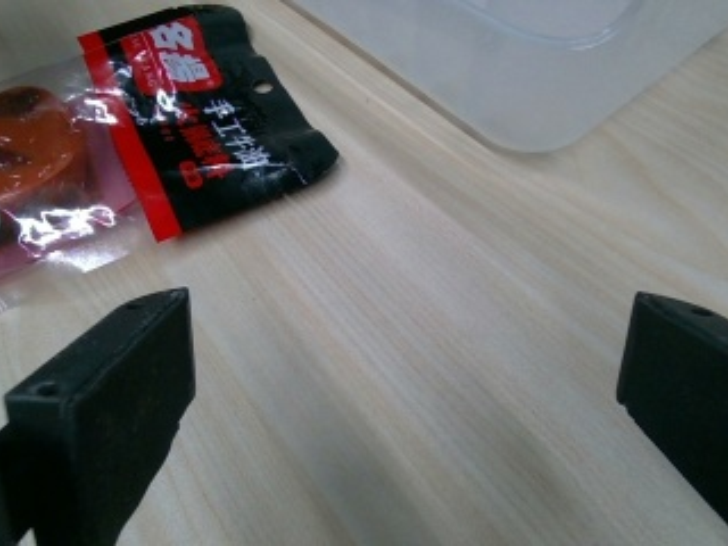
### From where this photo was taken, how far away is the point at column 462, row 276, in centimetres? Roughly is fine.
15

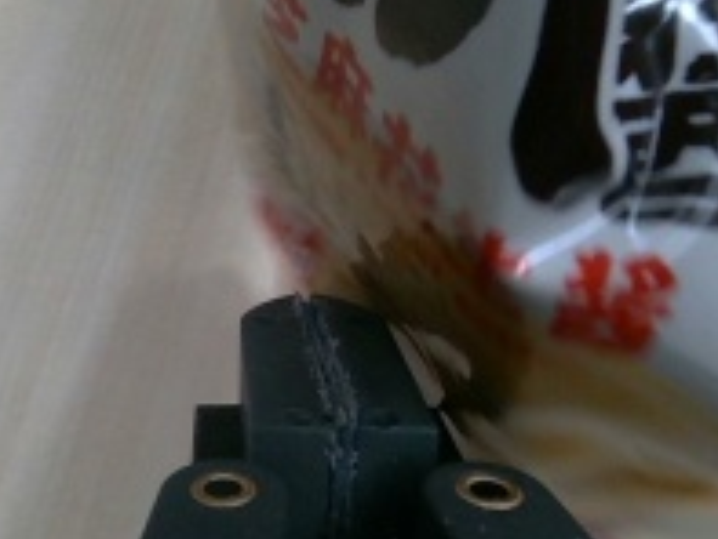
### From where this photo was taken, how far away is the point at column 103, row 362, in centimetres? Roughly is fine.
15

